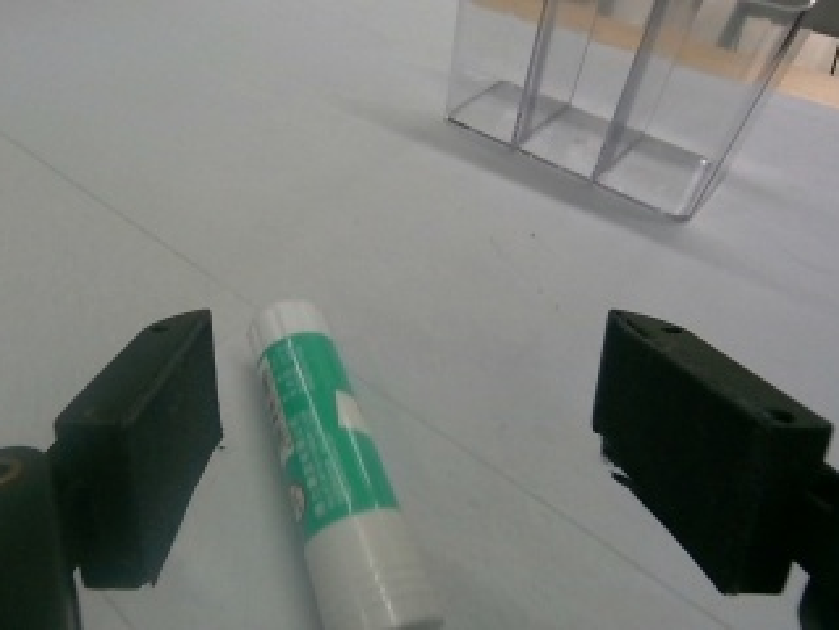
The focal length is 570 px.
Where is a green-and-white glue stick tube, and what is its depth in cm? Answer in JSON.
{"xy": [373, 594], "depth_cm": 12.2}
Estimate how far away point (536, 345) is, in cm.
19.8
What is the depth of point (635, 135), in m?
0.231
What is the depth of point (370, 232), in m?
0.237
